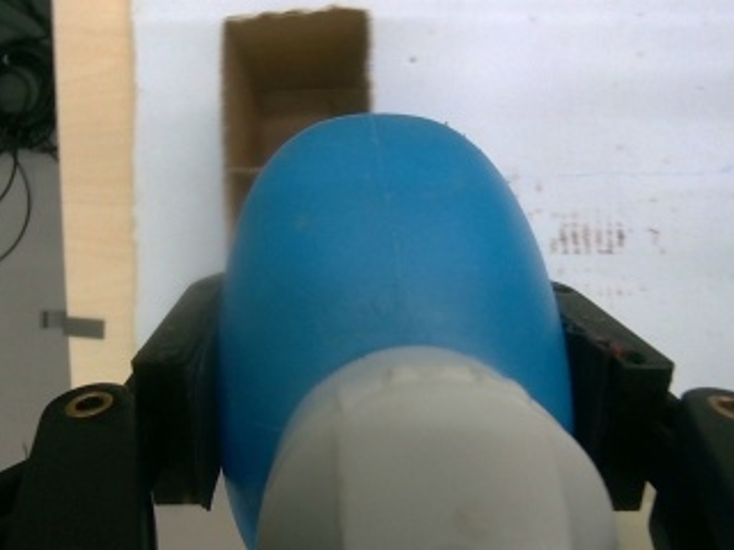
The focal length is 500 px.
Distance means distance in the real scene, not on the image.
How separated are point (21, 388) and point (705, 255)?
1501mm

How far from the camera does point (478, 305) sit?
2.99 inches

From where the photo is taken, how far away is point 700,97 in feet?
1.680

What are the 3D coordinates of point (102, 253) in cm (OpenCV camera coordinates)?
(-28.6, -2.3, 51.5)

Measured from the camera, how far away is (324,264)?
0.076 m

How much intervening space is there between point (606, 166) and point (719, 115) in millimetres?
117

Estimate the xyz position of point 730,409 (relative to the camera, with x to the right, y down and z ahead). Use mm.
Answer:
(50, 18, 72)

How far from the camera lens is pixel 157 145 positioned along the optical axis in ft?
1.608

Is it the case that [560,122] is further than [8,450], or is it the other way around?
[8,450]

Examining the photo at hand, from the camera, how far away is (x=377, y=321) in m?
0.072

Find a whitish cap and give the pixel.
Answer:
[427,457]

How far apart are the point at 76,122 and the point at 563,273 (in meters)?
0.525

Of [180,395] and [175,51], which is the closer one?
[180,395]

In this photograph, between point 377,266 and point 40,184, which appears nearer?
point 377,266

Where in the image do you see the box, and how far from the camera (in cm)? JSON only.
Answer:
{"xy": [294, 79], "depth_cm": 45.6}

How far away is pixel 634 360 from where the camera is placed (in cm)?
8.0

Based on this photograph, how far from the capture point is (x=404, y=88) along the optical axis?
49.7 centimetres

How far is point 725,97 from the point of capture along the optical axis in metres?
0.513

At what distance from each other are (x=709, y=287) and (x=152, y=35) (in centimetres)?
61.2
